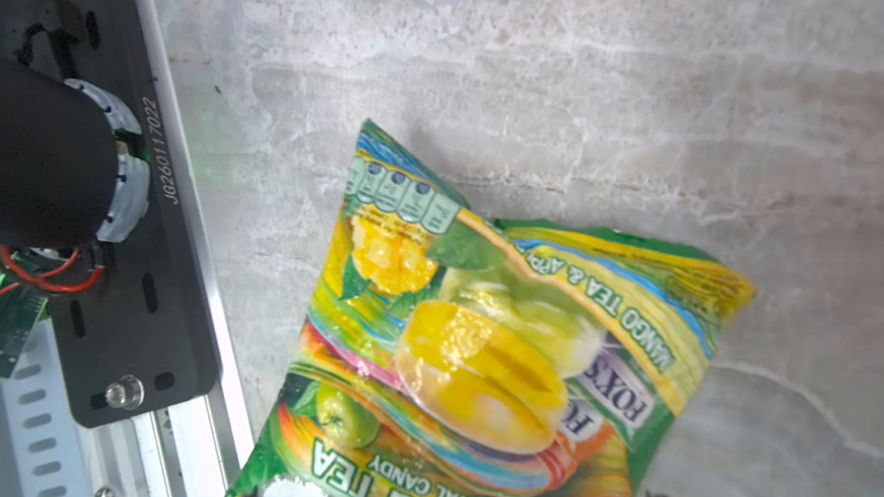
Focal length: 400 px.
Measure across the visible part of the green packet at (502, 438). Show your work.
Real size ≈ 11.3 cm
Edge pixels: (296, 357), (634, 490)
Apparent size = √((634 - 296)² + (490 - 357)²) = 363 px
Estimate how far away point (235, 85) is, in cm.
16.7
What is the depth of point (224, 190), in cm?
16.9
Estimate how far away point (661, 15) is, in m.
0.134
